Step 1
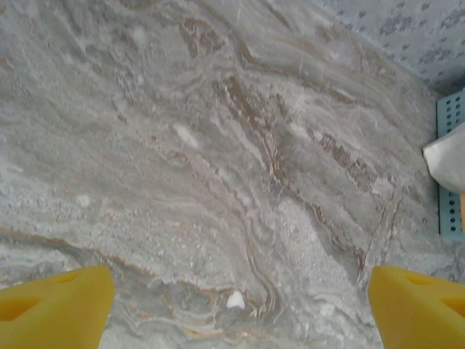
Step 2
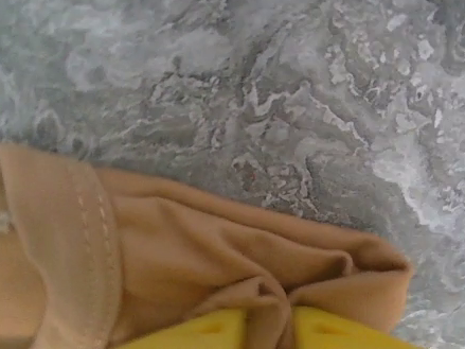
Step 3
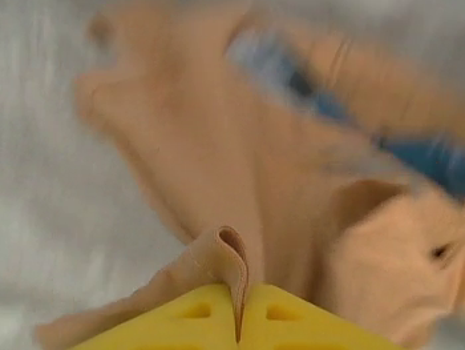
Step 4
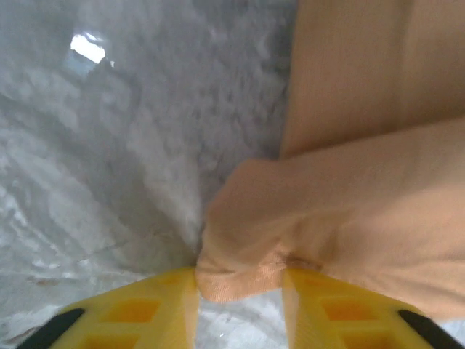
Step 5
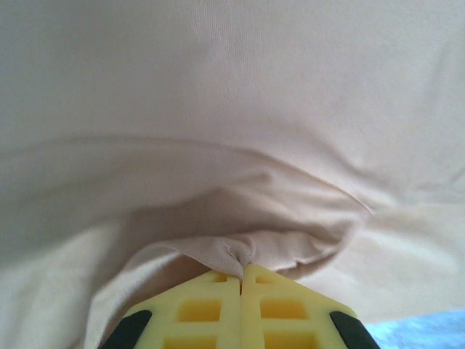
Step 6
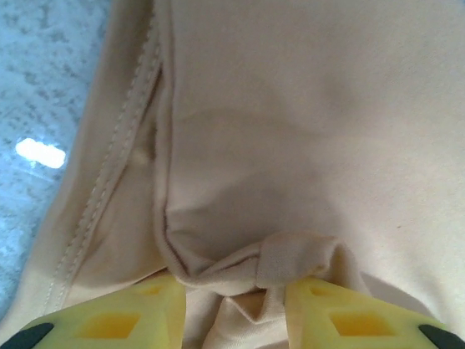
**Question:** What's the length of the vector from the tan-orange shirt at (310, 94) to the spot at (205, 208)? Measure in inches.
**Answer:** 1.6 inches

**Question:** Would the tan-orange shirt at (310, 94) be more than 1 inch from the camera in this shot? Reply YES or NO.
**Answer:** YES

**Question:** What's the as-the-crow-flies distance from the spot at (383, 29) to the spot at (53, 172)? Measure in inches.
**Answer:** 3.6 inches

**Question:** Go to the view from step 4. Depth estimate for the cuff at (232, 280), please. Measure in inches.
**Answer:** 3.5 inches

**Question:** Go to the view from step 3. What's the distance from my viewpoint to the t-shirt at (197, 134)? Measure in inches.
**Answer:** 17.6 inches

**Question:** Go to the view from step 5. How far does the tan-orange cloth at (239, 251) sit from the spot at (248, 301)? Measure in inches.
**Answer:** 1.2 inches

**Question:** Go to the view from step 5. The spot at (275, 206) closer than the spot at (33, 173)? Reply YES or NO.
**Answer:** NO

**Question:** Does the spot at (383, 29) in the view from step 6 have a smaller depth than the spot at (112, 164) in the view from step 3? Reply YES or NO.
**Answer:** YES

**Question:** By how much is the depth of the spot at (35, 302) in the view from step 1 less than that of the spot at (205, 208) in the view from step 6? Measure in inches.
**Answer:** 0.9 inches

